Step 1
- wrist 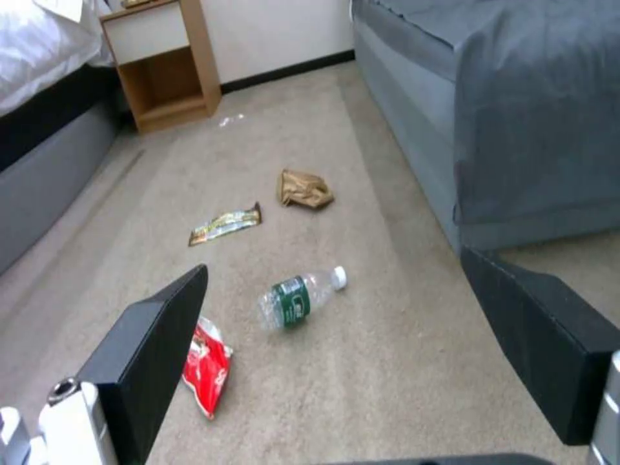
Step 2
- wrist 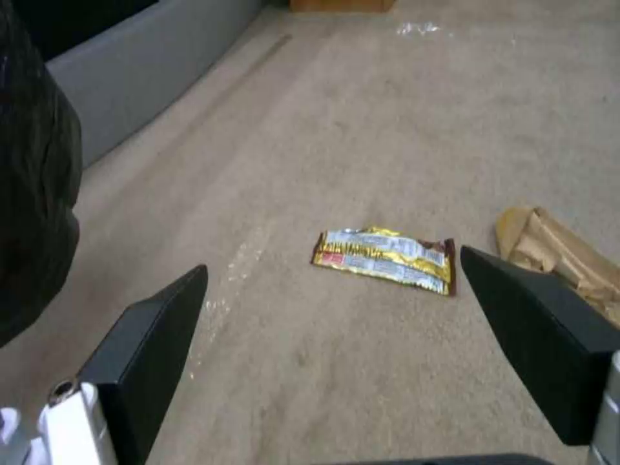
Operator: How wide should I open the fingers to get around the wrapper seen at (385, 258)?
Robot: approx. 6.8 centimeters
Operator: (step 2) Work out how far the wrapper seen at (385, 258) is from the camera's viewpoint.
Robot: approx. 46.3 centimeters
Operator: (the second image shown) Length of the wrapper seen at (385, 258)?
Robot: approx. 20.1 centimeters
